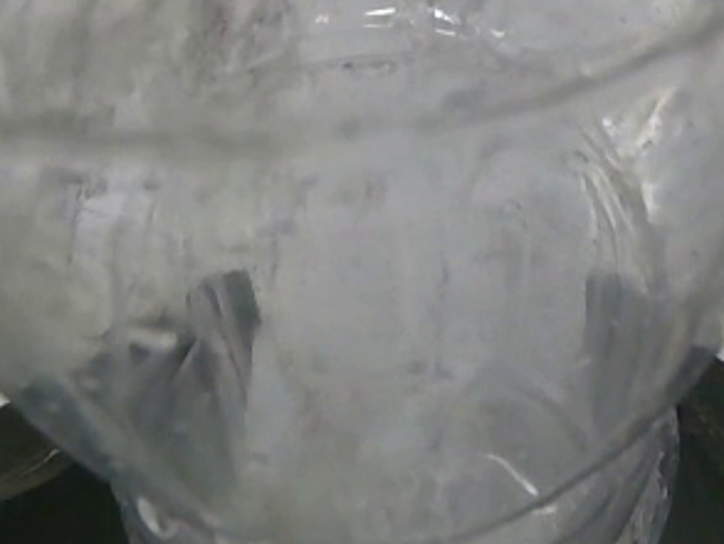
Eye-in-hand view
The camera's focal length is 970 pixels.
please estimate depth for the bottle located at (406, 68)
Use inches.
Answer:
10.7in.
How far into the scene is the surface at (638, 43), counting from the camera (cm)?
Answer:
24.9cm.
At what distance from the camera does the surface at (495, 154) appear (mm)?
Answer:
255mm.
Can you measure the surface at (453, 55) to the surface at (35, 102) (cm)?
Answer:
13.5cm.
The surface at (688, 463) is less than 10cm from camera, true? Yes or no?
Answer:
Yes.
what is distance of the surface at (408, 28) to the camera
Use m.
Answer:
0.274m.
